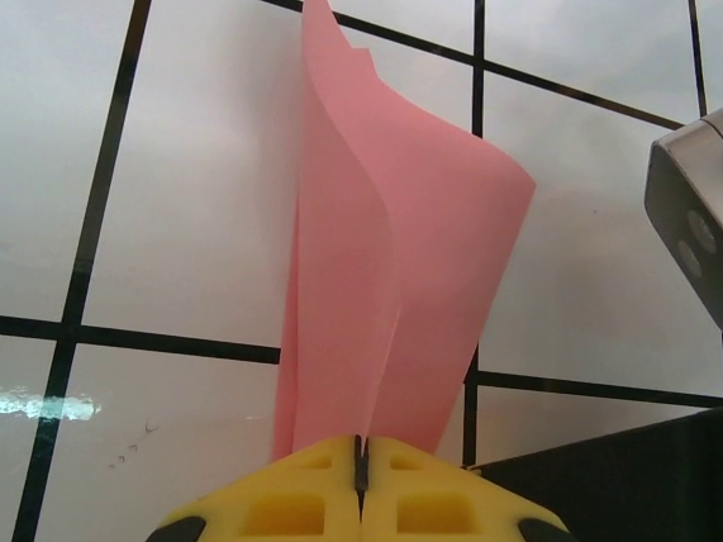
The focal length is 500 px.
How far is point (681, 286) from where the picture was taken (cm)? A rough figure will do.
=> roughly 17 centimeters
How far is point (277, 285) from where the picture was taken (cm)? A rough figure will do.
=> roughly 12 centimeters
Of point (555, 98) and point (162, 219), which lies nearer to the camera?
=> point (162, 219)
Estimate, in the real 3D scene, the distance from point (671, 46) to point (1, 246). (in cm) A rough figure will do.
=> roughly 24 centimeters
